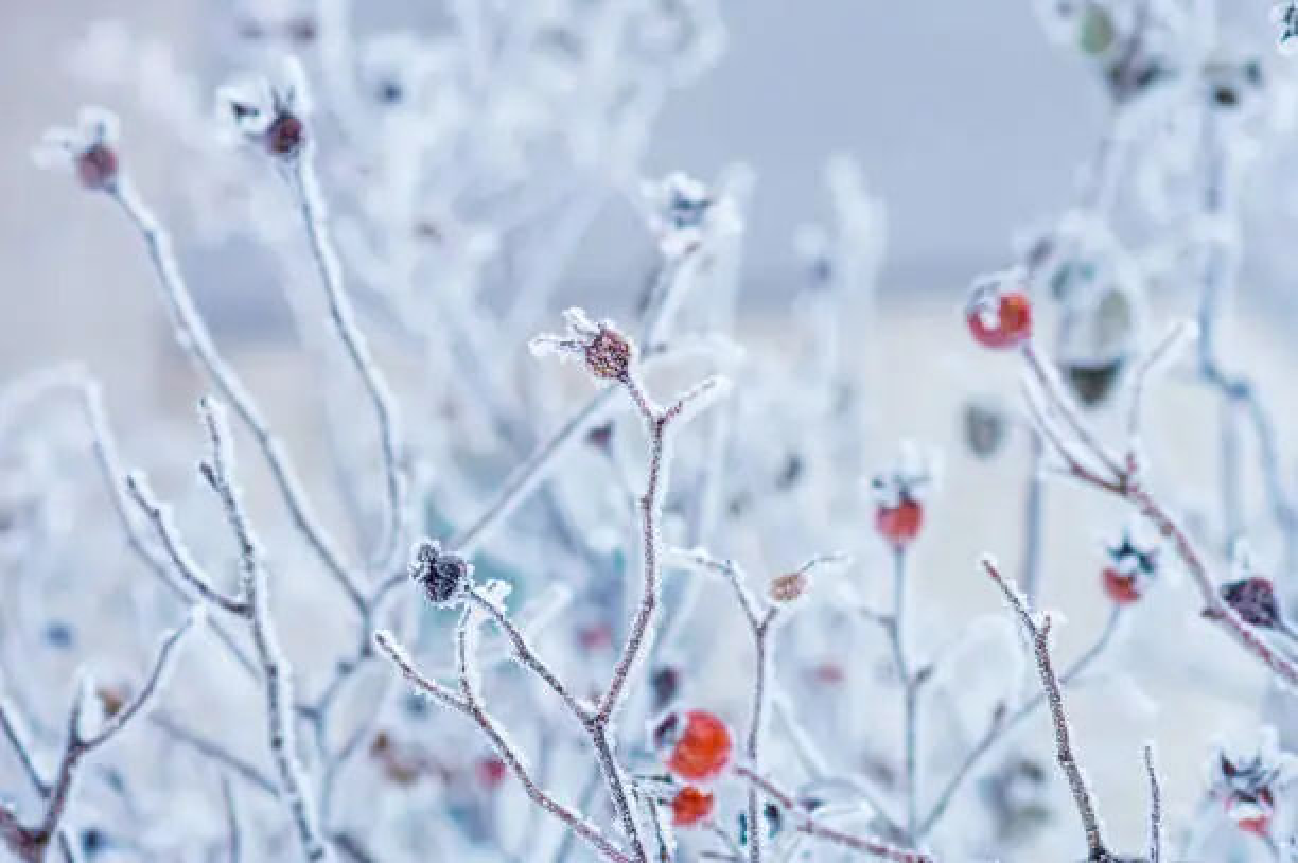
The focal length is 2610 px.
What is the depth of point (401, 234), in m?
0.796
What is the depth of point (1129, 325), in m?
0.690
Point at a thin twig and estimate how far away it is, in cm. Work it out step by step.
Location: (230, 382)
Opposite edges: (119, 183), (357, 607)
Span in the image = sqrt((357 - 119)**2 + (607 - 183)**2) = 486 px
True span ~ 10.5 cm
Distance from the camera = focal length * true span / span in the image = 2610 * 10.5 / 486 = 56.4 cm
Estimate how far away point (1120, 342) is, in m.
0.688
